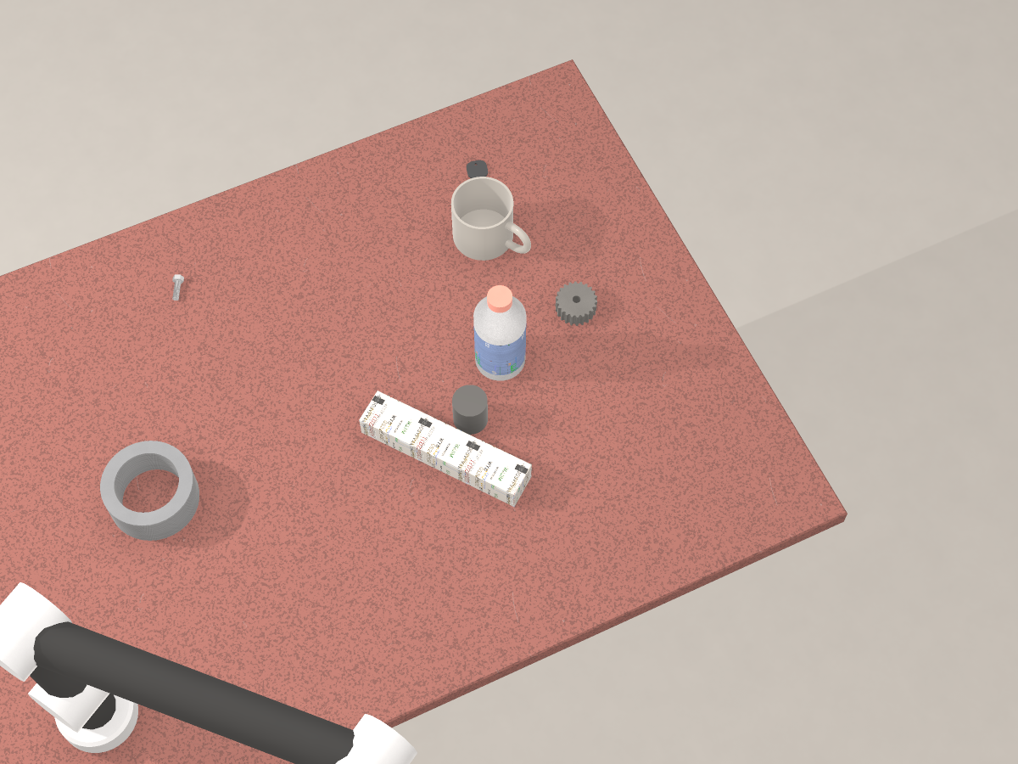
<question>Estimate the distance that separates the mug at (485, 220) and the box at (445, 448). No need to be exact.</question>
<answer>0.3 m.</answer>
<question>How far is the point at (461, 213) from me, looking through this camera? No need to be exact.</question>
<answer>2.1 m.</answer>
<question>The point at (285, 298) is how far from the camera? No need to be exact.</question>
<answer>2.1 m.</answer>
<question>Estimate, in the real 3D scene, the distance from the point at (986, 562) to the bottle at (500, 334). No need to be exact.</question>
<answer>1.1 m.</answer>
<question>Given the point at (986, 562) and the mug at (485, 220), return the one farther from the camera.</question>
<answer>The point at (986, 562).</answer>
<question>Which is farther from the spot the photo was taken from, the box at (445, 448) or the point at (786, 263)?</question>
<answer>The point at (786, 263).</answer>
